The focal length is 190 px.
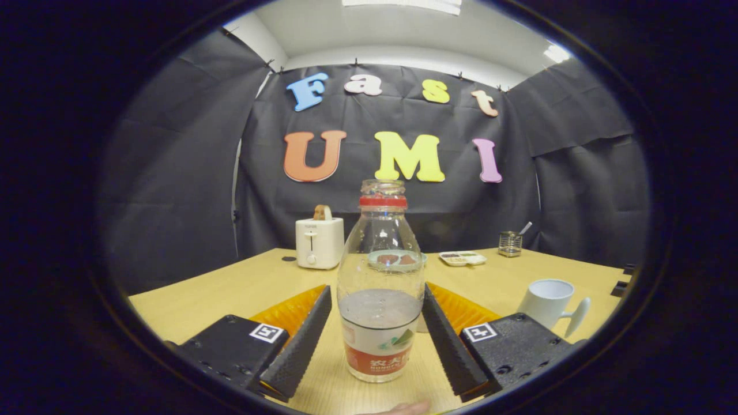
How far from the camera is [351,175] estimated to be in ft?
2.73

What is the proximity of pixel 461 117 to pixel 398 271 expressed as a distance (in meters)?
1.19

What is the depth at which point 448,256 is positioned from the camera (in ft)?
2.04

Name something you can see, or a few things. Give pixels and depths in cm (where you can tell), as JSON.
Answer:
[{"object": "clear bottle", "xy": [380, 288]}, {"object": "white toaster", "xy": [319, 242], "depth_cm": 51.5}, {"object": "wire holder", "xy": [510, 244]}, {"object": "white cup", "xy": [548, 302]}, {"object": "small tray", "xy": [463, 258], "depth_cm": 57.8}, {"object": "wooden table", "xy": [230, 288], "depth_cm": 30.7}]

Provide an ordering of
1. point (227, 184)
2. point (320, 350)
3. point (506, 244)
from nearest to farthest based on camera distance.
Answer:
point (320, 350) → point (506, 244) → point (227, 184)

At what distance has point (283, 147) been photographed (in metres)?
0.83

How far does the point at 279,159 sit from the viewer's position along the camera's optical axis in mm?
816

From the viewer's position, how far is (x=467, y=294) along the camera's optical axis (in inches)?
12.73

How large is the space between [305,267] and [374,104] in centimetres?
97.4

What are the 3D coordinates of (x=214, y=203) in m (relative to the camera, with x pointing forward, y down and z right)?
(0.627, -0.061, -0.727)

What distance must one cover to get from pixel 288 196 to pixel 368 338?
32.64 inches

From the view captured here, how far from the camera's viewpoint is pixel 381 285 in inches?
4.18

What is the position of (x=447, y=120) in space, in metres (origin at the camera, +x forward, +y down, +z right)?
(0.905, -0.624, 0.426)

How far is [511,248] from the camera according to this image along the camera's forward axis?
57.2 cm

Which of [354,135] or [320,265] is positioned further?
[354,135]

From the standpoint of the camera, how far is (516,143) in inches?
35.61

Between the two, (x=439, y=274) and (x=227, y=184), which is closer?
(x=439, y=274)

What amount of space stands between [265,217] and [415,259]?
88.2 cm
